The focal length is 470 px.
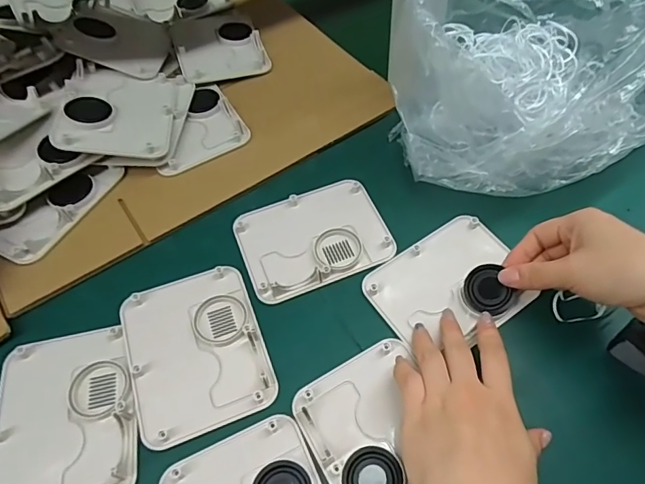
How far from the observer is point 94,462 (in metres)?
0.328

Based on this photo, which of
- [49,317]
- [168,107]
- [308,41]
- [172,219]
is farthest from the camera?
[308,41]

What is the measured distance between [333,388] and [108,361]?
0.553ft

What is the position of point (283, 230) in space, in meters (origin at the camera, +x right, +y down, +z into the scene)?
(-0.035, -0.010, 0.426)

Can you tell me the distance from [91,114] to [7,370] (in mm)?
233

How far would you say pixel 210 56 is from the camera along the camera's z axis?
0.540 metres

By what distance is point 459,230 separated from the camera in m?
0.410

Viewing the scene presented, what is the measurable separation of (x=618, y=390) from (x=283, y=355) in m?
0.249

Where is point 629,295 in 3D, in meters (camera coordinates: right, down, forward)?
(0.193, 0.034, 0.283)

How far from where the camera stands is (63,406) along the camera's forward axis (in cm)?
34.9

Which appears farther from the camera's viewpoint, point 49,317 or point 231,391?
point 49,317

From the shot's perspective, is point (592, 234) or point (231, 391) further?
point (231, 391)

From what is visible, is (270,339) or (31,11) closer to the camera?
(270,339)

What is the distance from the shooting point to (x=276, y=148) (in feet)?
1.551

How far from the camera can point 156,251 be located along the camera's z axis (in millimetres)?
421

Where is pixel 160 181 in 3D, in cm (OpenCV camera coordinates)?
(-15.3, -5.7, 45.9)

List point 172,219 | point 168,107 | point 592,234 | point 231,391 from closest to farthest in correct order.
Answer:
point 592,234 → point 231,391 → point 172,219 → point 168,107

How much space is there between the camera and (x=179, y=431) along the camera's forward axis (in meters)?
0.332

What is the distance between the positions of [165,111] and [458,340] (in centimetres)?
35.5

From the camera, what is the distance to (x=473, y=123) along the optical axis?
1.342 feet

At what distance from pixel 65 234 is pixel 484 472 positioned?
15.17 inches

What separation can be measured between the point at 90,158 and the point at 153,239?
3.85 inches

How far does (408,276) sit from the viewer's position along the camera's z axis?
38.9cm
